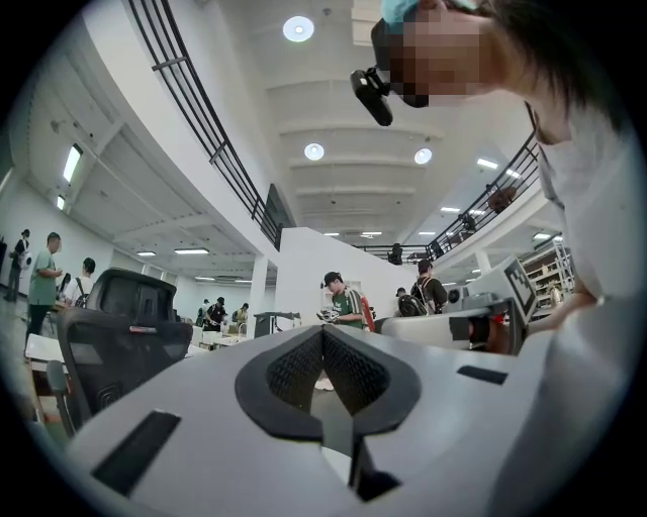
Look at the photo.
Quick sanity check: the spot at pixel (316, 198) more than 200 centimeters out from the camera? Yes
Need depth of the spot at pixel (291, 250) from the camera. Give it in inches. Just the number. 170.4
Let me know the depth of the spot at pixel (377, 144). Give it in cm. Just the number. 388.8
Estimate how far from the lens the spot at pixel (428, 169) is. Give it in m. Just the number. 4.266
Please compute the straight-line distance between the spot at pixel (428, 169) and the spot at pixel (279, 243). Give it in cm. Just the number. 565.7
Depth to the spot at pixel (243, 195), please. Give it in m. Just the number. 2.850
